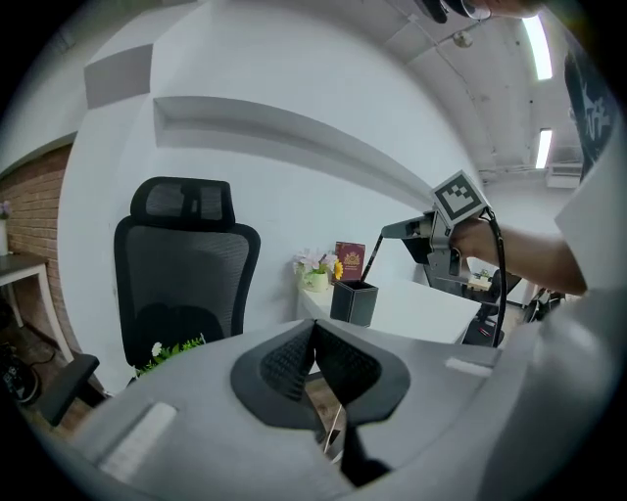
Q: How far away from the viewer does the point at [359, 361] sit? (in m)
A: 0.066 metres
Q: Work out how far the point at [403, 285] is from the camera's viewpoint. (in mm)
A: 827 millimetres
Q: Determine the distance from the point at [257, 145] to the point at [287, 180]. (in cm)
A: 21.7 centimetres
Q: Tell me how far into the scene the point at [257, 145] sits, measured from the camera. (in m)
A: 0.564 metres
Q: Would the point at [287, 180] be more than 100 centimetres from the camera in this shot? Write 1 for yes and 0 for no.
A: 0
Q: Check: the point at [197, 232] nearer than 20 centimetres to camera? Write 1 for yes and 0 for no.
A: 0
